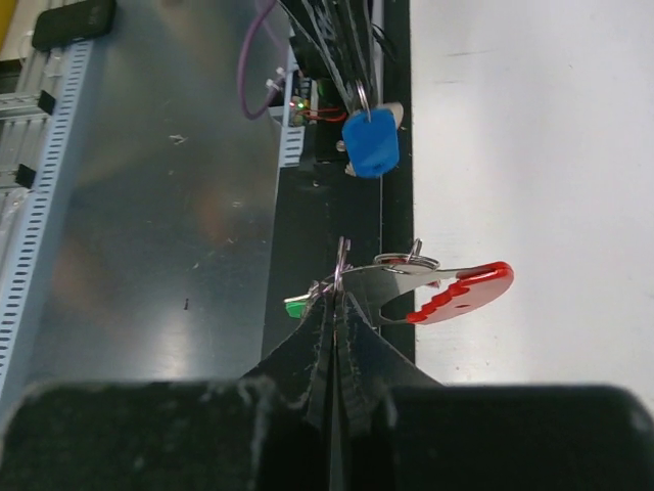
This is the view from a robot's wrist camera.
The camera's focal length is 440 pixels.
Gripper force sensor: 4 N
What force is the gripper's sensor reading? 4 N
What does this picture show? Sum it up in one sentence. A robot gripper's dark jaws hold a bunch of keys, including one with a red cover, while a blue-headed key hangs nearby above a workspace.
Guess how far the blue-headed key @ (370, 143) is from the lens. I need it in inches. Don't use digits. seven inches
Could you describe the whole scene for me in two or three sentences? Dark gripper jaws reach in from the bottom of the view and hold a metal ring of keys, one with a red cover and another with a bit of green. Above them, a blue-headed key hangs near some wiring and a small lit circuit board. The background has a dull grey metal surface and slotted rails on the left, and a plain whitish surface on the right.
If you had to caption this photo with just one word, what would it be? Keys
